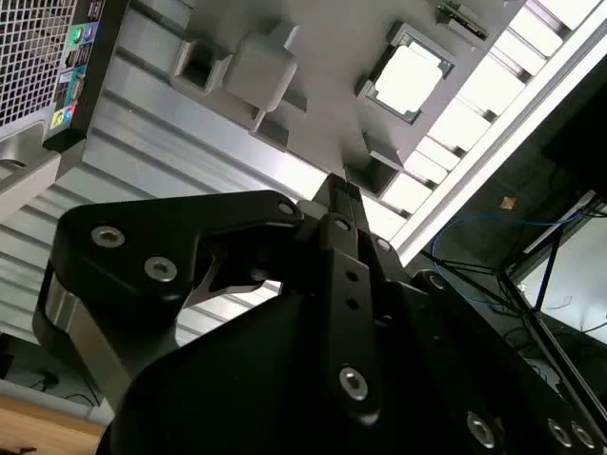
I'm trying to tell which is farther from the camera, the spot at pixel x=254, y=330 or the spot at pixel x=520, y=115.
The spot at pixel x=520, y=115.
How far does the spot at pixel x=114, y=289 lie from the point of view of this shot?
0.069 m.
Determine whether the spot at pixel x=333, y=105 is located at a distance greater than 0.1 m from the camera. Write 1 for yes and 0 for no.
1
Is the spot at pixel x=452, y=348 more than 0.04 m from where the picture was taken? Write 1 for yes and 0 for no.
1
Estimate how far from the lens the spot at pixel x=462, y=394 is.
0.071 m.
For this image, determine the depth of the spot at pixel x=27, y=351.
1.812 m.
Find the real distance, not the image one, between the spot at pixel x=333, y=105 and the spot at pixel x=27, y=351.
2.143 m.
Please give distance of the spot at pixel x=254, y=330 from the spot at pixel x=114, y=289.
0.027 m.
